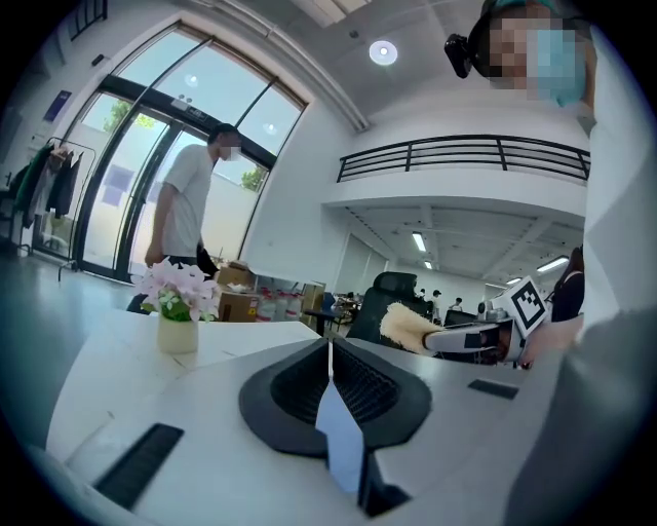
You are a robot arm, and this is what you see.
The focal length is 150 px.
> does point (347, 172) sit further than 2 m away from the lens
Options: No | Yes
Yes
> what is distance of point (417, 156) to the camera
Options: 2.2 m | 3.4 m | 5.4 m
2.2 m
> what's the real distance point (240, 233) to point (372, 187)
Options: 1.2 m | 0.6 m | 2.3 m | 0.3 m
2.3 m
> Give the depth of point (336, 154) relative to the camera.
Options: 3.2 m | 0.4 m | 0.7 m | 1.5 m
3.2 m
> Please compute the straight-line distance between point (336, 154) and point (259, 269).
Options: 4.9 m | 3.0 m | 12.8 m | 7.9 m
3.0 m
> Could you work out the distance between point (347, 172) and point (287, 201)?
Options: 0.8 m | 1.6 m | 3.0 m
1.6 m
